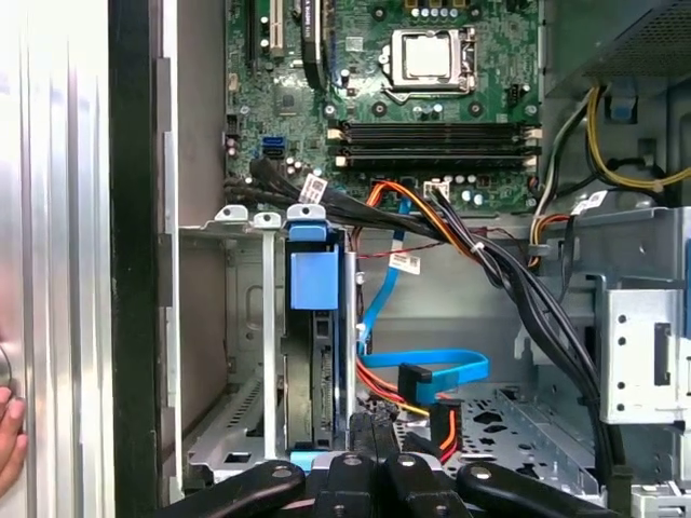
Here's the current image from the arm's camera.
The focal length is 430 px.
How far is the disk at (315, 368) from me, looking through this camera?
The disk at (315, 368) sits about 20.2 centimetres away.

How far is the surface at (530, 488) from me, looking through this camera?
The surface at (530, 488) sits about 10.3 centimetres away.

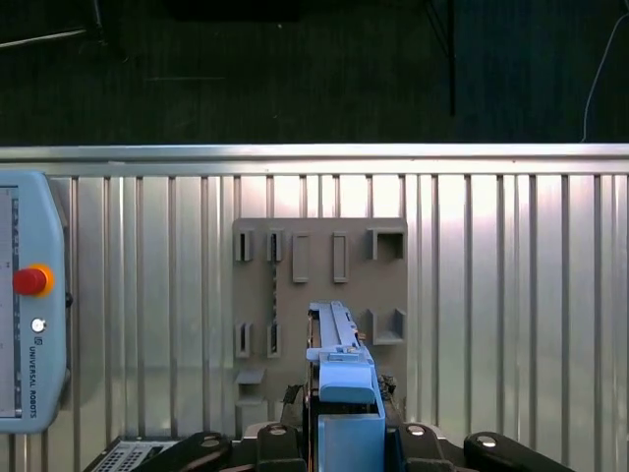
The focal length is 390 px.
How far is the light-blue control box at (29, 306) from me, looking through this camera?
The light-blue control box at (29, 306) sits about 42.5 centimetres away.

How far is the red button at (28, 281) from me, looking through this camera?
The red button at (28, 281) sits about 40.6 centimetres away.

